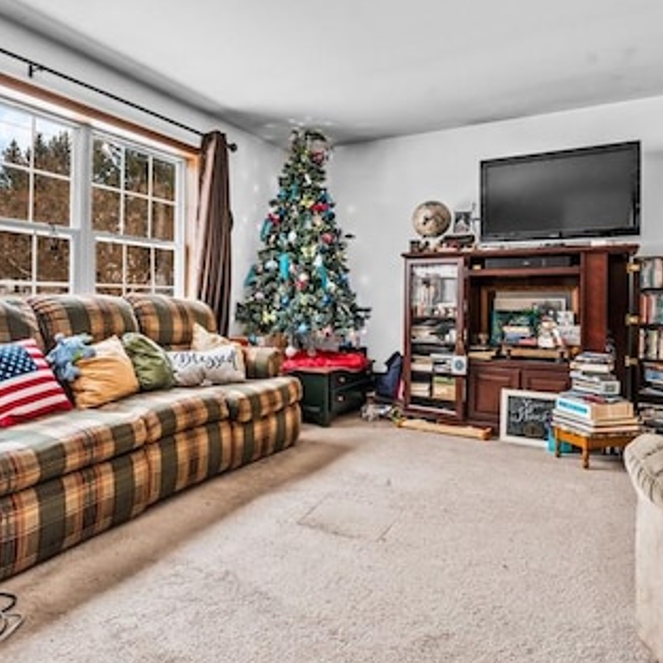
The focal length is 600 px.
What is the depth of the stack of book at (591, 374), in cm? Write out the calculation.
Opposite edges: (570, 380), (620, 380)
Physical size ≈ 30.4 cm
Apparent size = 620 - 570 = 50 px
Distance from the camera = focal length * physical size / apparent size = 600 * 30.4 / 50 = 364.8 cm
